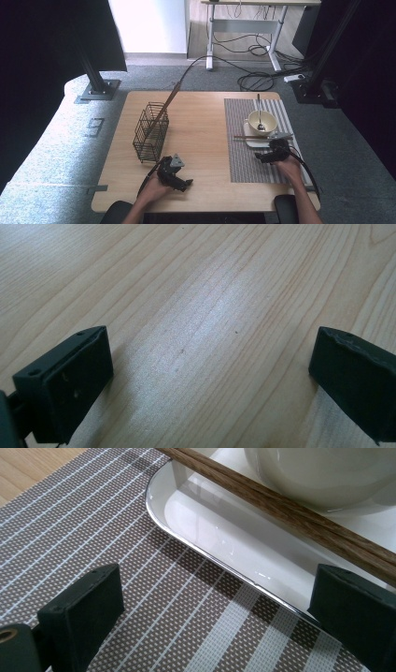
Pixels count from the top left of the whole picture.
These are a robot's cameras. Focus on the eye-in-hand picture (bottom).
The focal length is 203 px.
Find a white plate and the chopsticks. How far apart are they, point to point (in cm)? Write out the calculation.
White plate: at (224, 541), depth ≈ 12.1 cm
Chopsticks: at (298, 514), depth ≈ 10.2 cm
Difference in the image plane ≈ 3.7 cm
Depth difference = 12.1 - 10.2 = 1.9 cm
Distance = √(difference in the image plane² + depth difference²) = √(3.7² + 1.9²) = 4.2 cm
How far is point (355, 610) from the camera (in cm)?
6.6
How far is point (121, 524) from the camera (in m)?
0.126
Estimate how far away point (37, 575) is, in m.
0.111
